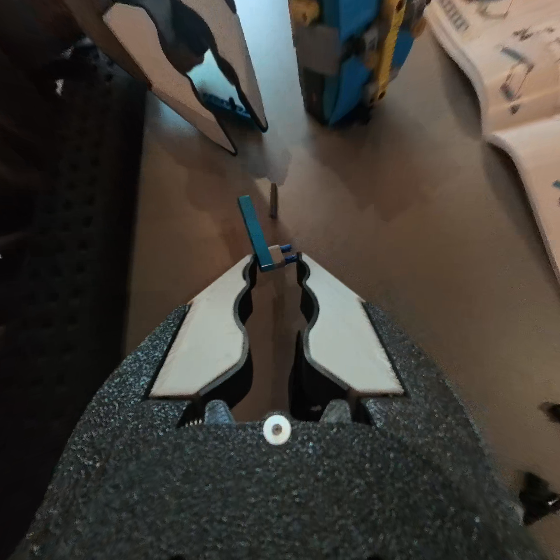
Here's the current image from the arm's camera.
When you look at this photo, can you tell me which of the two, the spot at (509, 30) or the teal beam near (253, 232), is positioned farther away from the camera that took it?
the spot at (509, 30)
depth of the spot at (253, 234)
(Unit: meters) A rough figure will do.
0.15m
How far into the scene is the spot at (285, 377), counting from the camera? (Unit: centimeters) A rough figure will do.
16cm
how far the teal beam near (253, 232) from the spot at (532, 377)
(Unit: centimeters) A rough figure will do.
18cm
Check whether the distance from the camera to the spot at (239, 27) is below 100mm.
no
